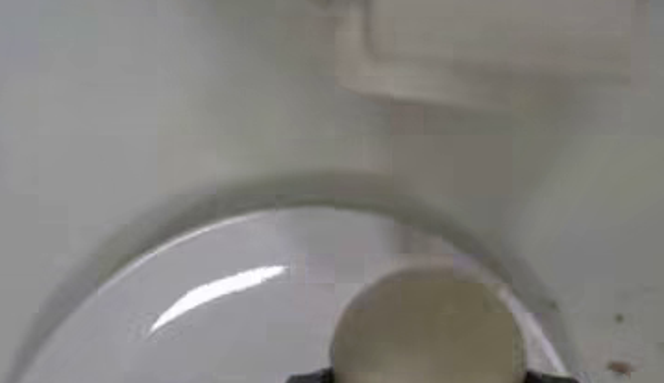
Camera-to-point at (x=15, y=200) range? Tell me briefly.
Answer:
Roughly 35 centimetres from the viewpoint.
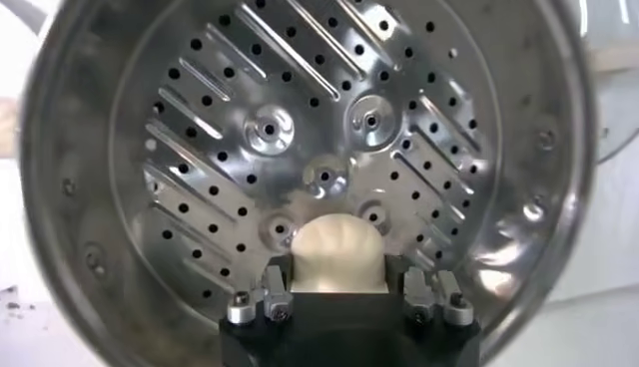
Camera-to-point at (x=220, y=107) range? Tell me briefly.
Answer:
Roughly 22 centimetres from the viewpoint.
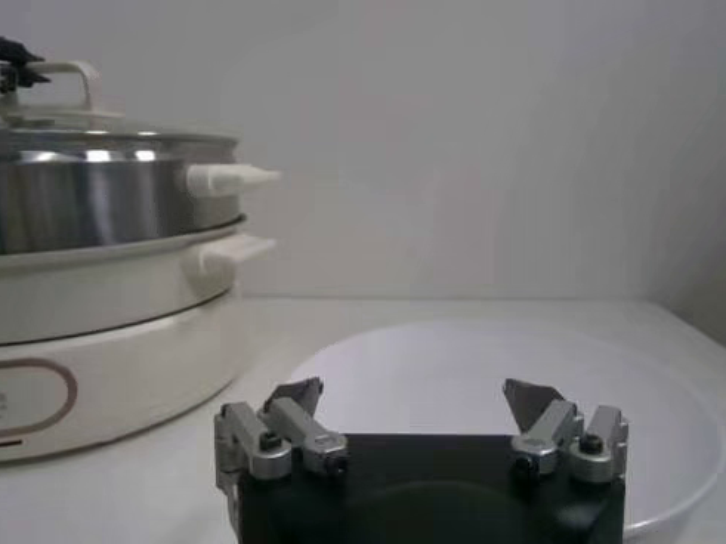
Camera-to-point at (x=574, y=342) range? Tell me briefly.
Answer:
Roughly 48 centimetres from the viewpoint.
